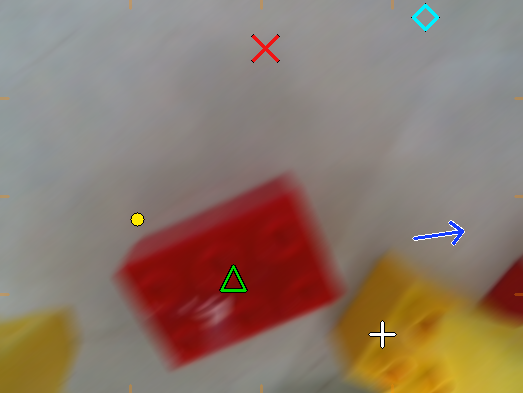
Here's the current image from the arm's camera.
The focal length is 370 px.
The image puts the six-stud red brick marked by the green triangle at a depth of 8.9 cm.
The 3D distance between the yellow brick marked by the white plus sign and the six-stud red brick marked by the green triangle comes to 4.4 cm.
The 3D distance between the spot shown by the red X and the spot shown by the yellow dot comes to 5.9 cm.
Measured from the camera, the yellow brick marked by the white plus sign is 9.9 cm away.
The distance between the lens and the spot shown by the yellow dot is 10.4 cm.
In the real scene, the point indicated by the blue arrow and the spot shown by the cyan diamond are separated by 6.3 cm, point to point.
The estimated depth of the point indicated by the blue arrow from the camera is 11.3 cm.
